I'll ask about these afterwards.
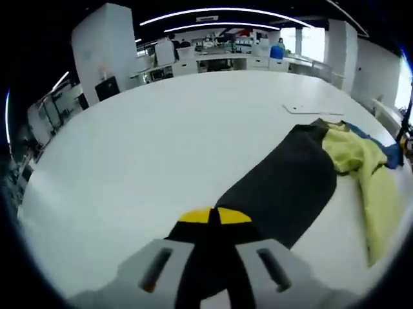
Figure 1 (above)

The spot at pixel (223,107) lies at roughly 37 cm from the camera.
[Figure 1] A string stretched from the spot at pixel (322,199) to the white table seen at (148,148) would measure 33 cm.
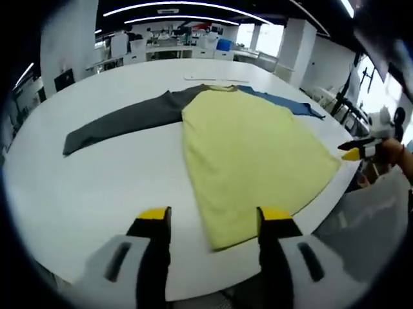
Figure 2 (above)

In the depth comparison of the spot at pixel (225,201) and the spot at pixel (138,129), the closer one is the spot at pixel (225,201).
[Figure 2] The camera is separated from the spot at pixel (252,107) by 36 cm.
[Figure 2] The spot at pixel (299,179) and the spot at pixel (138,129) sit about 32 cm from each other.
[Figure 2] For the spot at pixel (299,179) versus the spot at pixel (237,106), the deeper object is the spot at pixel (237,106).
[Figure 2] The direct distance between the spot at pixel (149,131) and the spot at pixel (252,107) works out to 27 cm.
